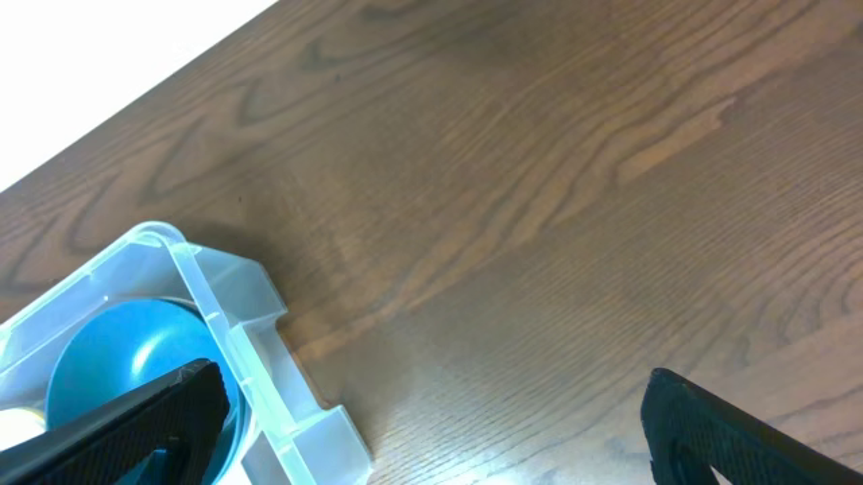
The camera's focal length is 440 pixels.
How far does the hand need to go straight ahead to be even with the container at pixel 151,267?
0.237 m.
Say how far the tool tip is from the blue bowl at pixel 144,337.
0.392 m.
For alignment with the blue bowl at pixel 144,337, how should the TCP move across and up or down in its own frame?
Left: 0.256 m, then down: 0.170 m.
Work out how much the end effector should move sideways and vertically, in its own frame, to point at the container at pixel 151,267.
Left: 0.225 m, then down: 0.094 m.
